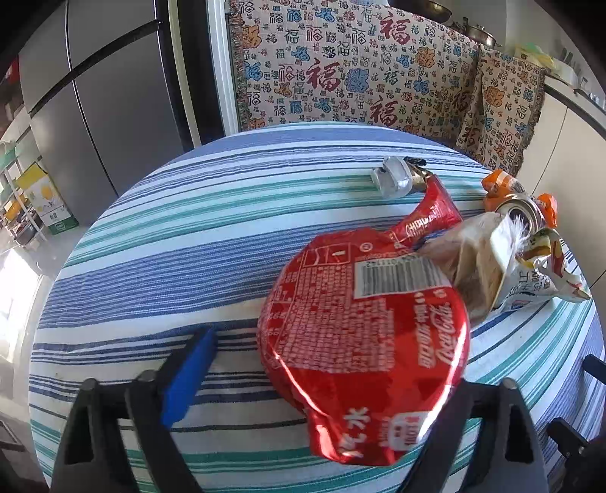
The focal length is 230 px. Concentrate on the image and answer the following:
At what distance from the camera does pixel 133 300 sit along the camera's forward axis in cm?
12.5

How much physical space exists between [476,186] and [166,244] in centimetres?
34.3

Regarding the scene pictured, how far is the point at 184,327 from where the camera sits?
117 millimetres

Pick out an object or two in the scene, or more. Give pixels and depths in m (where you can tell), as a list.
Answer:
- brown paper bag (466, 266)
- white snack packet (530, 288)
- orange scrap (500, 186)
- crushed can (523, 216)
- red wrapper (364, 326): 0.072 m

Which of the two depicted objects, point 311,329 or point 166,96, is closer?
point 311,329

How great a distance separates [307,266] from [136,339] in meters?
0.11

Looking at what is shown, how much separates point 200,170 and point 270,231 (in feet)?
0.42

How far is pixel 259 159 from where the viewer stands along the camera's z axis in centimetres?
22.9

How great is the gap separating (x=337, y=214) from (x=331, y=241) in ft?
0.24

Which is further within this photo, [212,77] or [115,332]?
[212,77]

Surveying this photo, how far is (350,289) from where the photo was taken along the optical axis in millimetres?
85

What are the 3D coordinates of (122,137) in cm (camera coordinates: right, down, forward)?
(-65.4, -45.8, 58.2)

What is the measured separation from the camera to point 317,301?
86 millimetres

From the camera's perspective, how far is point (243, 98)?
2.042 ft

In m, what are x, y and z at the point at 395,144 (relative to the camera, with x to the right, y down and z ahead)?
(0.132, -0.159, 0.268)

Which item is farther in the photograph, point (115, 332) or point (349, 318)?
point (115, 332)

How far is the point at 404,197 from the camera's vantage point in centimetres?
19.1

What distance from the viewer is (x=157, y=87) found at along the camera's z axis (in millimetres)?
482
